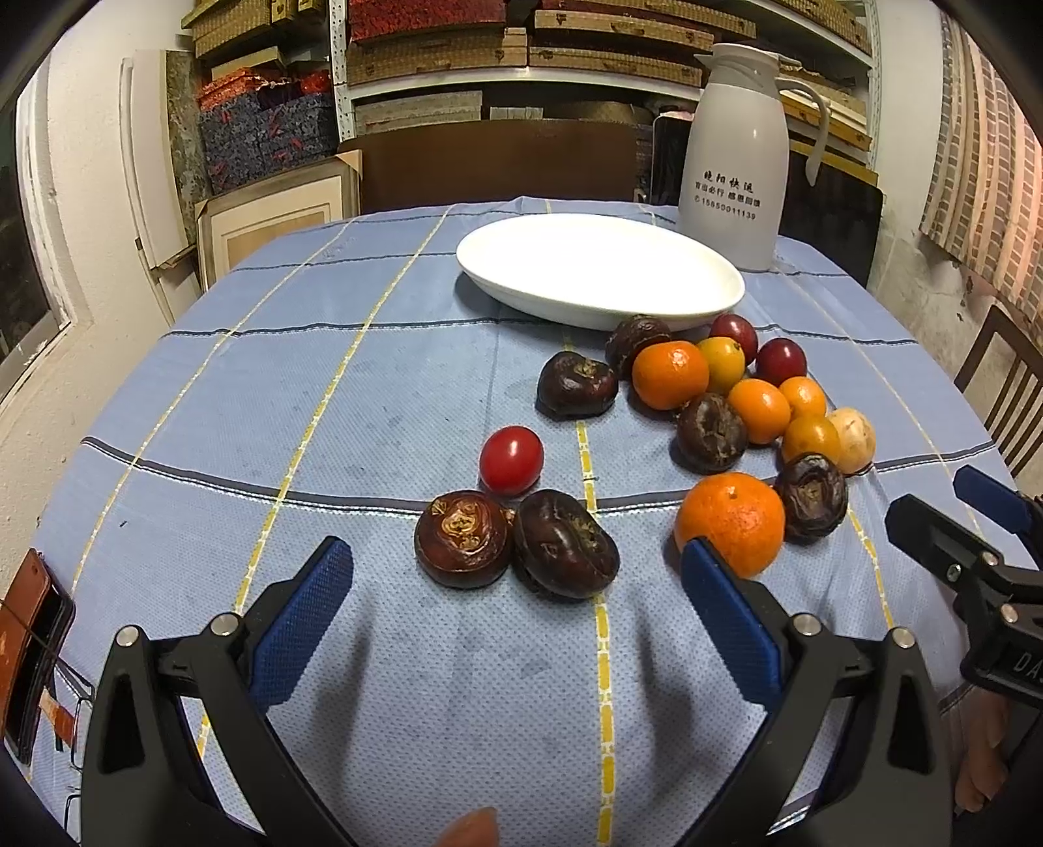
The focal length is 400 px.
Input: Which wording, closer to or farther from, turns 'the small red tomato located at (512, 454) is ___ the lens than the tall white thermos jug' into a correct statement?
Output: Closer to
Input: If the big orange located at (733, 510) and the tall white thermos jug were lined up directly in front of the lens without changing how far each is from it, which would be at least partly hidden, the big orange located at (733, 510) or the tall white thermos jug?
Output: The tall white thermos jug
Input: In image pixel coordinates, with x growing rightward, does the tall white thermos jug have a smaller x value than the small red tomato located at (512, 454)?
Output: No
Input: Suppose a gust pushed the tall white thermos jug rightward in the camera's view. Would that bring it nearer to the small red tomato located at (512, 454) side to side?
Output: No
Input: Discarding the one that sits lower in the picture, which of the tall white thermos jug or the small red tomato located at (512, 454) is kept?
Output: The tall white thermos jug
